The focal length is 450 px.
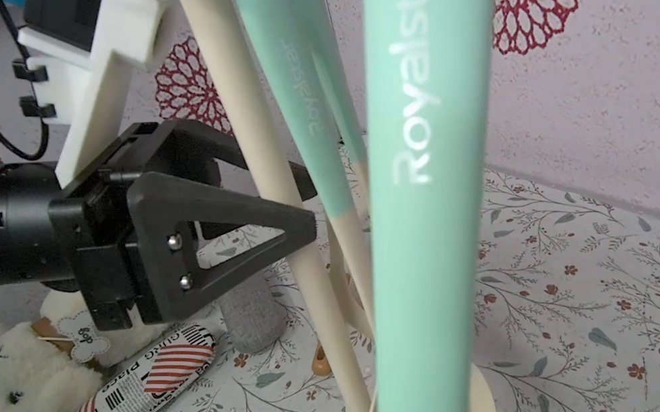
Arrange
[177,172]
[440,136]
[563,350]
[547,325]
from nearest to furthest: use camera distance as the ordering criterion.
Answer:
1. [440,136]
2. [177,172]
3. [563,350]
4. [547,325]

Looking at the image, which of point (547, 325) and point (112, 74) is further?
point (547, 325)

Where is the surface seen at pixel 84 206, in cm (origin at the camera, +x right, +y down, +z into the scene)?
(-10.5, 0.1, 22.7)

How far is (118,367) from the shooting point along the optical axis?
2.005 ft

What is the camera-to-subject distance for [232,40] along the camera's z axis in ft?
0.692

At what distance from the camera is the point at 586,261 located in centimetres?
51.5

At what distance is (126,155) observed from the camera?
25.0 cm

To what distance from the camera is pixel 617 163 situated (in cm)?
58.9

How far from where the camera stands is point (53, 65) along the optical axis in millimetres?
226

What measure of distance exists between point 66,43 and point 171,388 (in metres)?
0.409

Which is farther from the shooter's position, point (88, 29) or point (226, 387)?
point (226, 387)

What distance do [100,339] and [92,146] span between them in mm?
406

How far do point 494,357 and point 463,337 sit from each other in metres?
0.453

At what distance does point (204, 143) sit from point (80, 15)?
0.078m

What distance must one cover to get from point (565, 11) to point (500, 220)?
271 mm

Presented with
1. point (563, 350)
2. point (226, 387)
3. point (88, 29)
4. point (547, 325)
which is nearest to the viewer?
point (88, 29)

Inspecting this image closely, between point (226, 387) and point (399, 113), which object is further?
point (226, 387)

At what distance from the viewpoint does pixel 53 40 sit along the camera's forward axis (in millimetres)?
221

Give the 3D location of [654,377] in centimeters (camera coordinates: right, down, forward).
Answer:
(32.1, 15.8, 38.3)

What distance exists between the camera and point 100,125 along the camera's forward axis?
231mm

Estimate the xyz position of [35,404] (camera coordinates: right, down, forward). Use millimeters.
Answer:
(-297, 196, 531)

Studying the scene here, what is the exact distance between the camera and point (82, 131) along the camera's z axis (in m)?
0.224

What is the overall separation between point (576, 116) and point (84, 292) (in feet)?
2.034
